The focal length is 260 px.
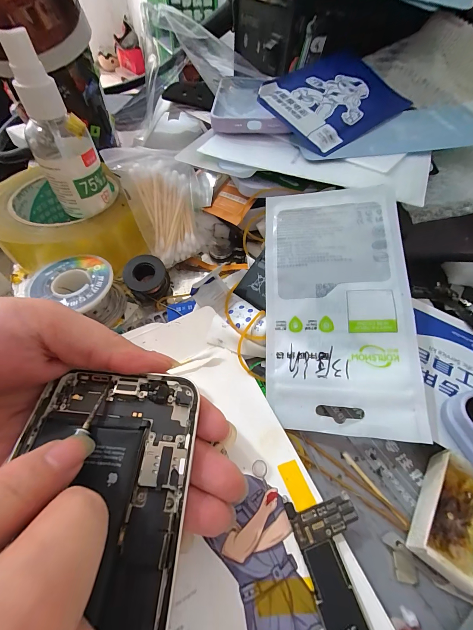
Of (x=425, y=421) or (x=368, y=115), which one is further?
(x=368, y=115)

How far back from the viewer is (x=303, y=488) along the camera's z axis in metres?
0.132

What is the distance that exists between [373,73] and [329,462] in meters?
0.350

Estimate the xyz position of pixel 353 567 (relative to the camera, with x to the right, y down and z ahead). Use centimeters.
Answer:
(5.0, 10.7, 11.7)

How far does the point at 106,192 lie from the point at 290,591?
262 mm

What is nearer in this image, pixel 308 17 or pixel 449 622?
pixel 449 622

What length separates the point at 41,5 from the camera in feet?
0.618

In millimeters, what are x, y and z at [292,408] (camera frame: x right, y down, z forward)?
(32, 53, 152)

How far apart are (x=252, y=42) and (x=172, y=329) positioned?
45.9cm

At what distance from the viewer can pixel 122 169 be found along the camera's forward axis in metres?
0.200

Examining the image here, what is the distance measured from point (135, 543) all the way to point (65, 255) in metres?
0.175

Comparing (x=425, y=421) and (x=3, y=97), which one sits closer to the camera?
(x=425, y=421)

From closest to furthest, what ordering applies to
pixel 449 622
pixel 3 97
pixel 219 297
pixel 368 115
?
pixel 449 622 < pixel 219 297 < pixel 368 115 < pixel 3 97

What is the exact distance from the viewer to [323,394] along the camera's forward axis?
0.148 meters

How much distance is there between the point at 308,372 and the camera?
0.153m

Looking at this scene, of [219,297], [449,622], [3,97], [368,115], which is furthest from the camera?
[3,97]

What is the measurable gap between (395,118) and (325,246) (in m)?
0.175

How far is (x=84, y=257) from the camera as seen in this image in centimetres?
18.5

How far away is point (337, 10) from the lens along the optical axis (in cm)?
25.4

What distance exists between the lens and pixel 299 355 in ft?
0.516

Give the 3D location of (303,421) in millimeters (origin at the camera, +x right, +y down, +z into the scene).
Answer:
(37, 59, 149)

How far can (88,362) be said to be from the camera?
122 mm

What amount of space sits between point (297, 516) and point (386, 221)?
0.169m
